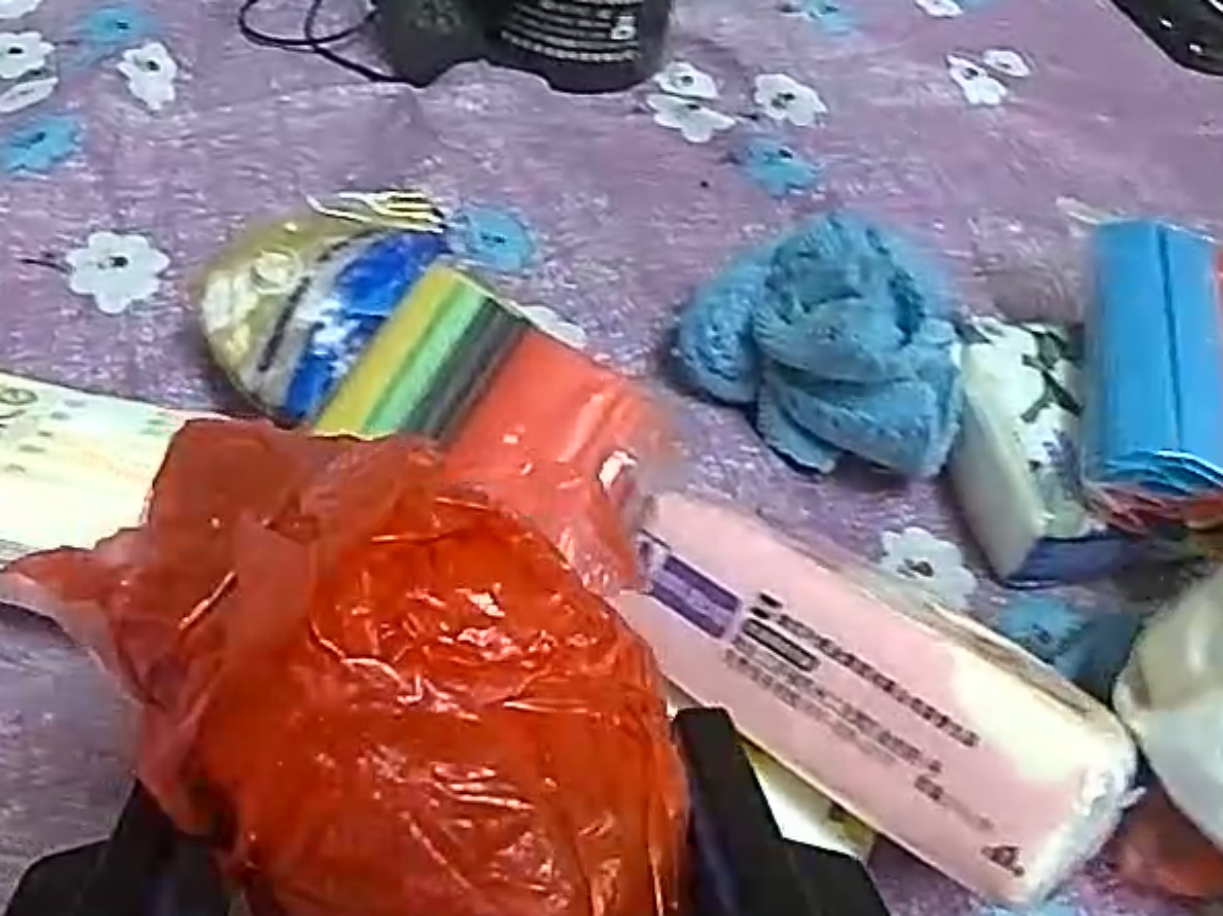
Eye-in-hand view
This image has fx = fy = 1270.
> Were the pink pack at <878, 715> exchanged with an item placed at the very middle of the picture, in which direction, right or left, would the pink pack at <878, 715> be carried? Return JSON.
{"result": "left"}
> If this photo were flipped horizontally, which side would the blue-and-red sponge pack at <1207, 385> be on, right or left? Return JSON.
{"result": "left"}
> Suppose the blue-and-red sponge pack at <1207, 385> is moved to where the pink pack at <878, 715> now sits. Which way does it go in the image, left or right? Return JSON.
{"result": "left"}
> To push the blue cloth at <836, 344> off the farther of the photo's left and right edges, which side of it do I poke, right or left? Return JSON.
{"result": "right"}
